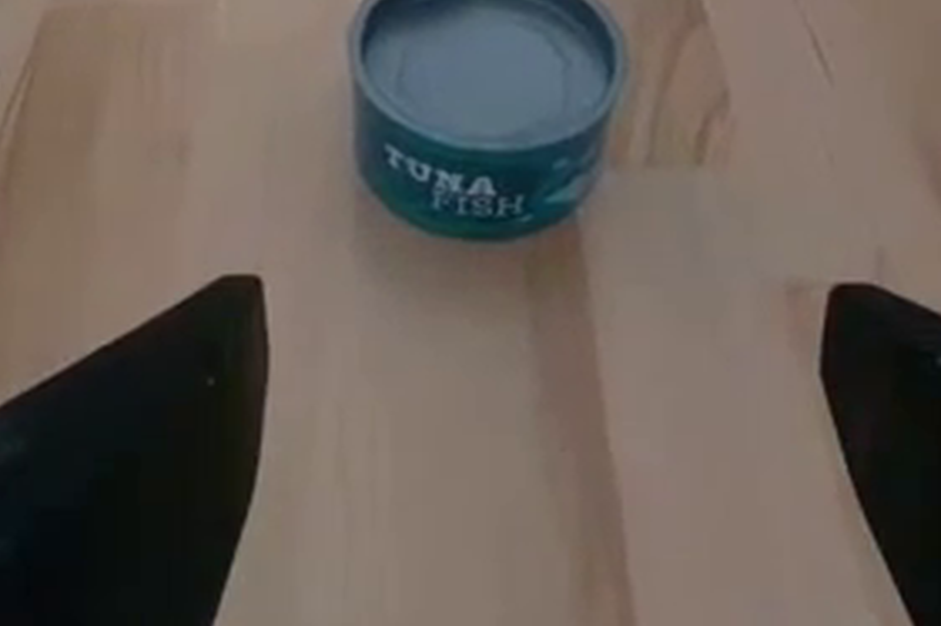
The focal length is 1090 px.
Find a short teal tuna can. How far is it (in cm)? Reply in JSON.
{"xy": [487, 48], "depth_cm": 26.1}
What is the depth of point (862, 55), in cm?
31.6
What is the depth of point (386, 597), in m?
0.211
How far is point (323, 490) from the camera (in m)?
0.223
